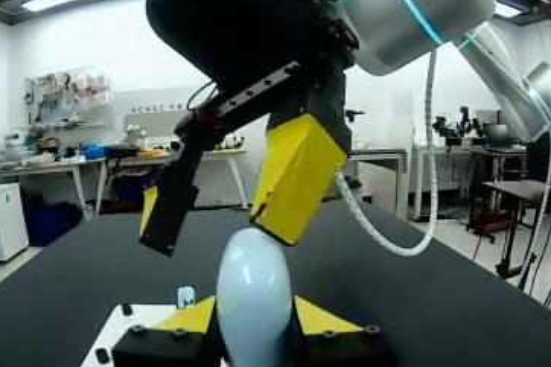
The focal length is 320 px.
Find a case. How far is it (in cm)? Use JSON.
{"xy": [253, 303], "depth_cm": 9.1}
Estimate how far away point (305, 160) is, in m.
0.105
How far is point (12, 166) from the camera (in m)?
2.421
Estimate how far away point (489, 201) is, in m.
2.715
